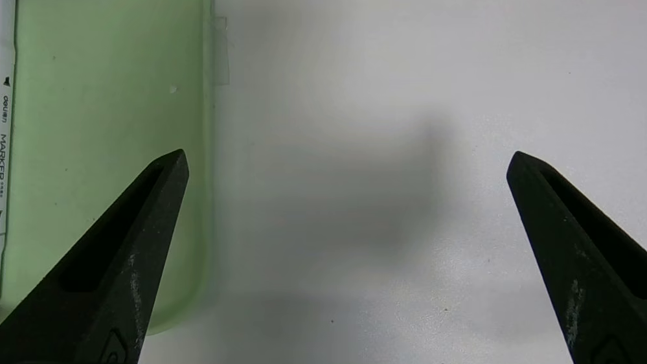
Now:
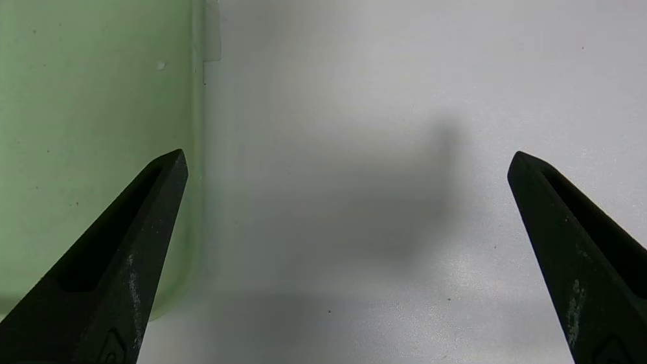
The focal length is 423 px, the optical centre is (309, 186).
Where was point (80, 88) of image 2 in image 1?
[97, 110]
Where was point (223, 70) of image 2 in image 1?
[232, 93]
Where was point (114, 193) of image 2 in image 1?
hidden
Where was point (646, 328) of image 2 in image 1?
on the gripper
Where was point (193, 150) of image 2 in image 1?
[203, 169]
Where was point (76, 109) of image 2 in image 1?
[92, 130]
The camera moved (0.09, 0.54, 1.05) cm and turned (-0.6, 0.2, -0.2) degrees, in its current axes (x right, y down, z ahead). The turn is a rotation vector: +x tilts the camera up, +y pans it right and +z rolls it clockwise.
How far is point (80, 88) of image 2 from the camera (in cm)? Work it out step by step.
Same point in image 1: (97, 110)
Lens distortion: small
With the camera's turn undone = (97, 110) rotated by (0.6, -0.2, 0.2) degrees = (95, 105)
Parallax in y = 105 − 88 = 17 px
Pixels from centre = 105 − 186 = -81 px
Depth = (focal length × move down − pixels from centre × move ahead) ÷ parallax = (423 × 0.54 − (-81) × 1.05) ÷ 17 = (228.42 − (-85.05)) ÷ 17 = 313.47 ÷ 17 = 18.4 cm
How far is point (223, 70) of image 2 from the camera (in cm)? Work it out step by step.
Same point in image 1: (232, 93)
Lens distortion: small
With the camera's turn undone = (232, 93) rotated by (0.6, -0.2, 0.2) degrees = (231, 88)
Parallax in y = 88 − 70 = 18 px
Pixels from centre = 88 − 186 = -98 px
Depth = (focal length × move down − pixels from centre × move ahead) ÷ parallax = (423 × 0.54 − (-98) × 1.05) ÷ 18 = (228.42 − (-102.9)) ÷ 18 = 331.32 ÷ 18 = 18.4 cm
